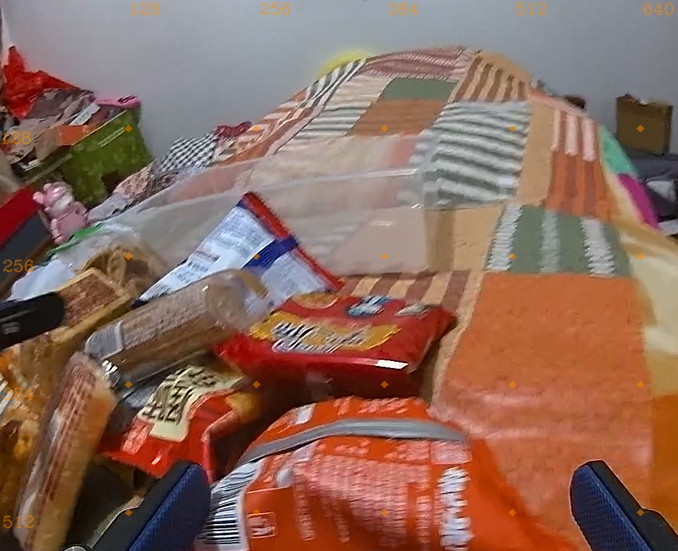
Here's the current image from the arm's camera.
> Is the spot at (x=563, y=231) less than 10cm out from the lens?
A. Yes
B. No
B. No
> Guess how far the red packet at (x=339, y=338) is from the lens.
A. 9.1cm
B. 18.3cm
B. 18.3cm
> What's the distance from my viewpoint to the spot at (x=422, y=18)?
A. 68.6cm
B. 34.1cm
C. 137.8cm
C. 137.8cm
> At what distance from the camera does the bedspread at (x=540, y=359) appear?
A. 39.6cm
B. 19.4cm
B. 19.4cm
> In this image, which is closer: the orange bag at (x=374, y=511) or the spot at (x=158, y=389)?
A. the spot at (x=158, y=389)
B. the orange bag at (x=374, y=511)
B. the orange bag at (x=374, y=511)
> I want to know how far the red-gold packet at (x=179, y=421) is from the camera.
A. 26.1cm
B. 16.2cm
B. 16.2cm
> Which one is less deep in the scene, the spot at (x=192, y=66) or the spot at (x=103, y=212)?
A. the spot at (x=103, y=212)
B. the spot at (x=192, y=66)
A. the spot at (x=103, y=212)
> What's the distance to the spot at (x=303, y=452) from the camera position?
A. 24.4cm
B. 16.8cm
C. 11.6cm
C. 11.6cm
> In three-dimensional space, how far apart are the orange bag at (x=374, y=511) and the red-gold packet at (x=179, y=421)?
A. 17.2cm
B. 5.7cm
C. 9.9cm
C. 9.9cm
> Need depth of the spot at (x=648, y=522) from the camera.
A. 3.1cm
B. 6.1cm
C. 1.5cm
B. 6.1cm
